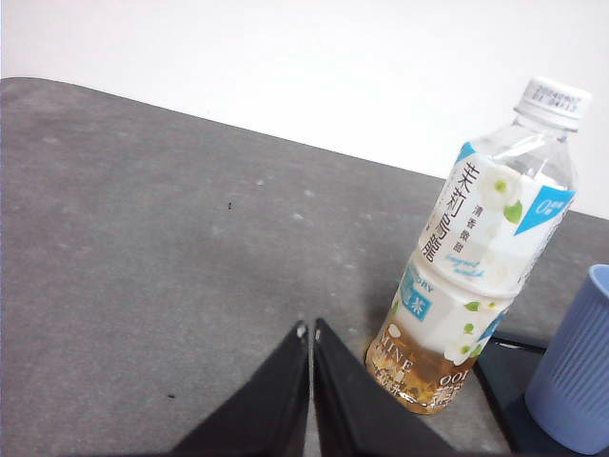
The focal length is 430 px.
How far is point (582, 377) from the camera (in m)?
0.273
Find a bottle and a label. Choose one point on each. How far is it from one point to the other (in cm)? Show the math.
Bottle: pixel (504, 200), depth ≈ 21.5 cm
Label: pixel (493, 221), depth ≈ 22.1 cm
Difference across the image ≈ 1.1 cm
Depth difference = 22.1 − 21.5 = 0.6 cm
Total distance = √(difference across the image² + depth difference²) = √(1.1² + 0.6²) = 1.3 cm
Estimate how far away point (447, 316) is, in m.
0.250
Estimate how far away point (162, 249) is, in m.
0.365
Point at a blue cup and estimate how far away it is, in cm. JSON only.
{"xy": [567, 390], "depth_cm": 28.2}
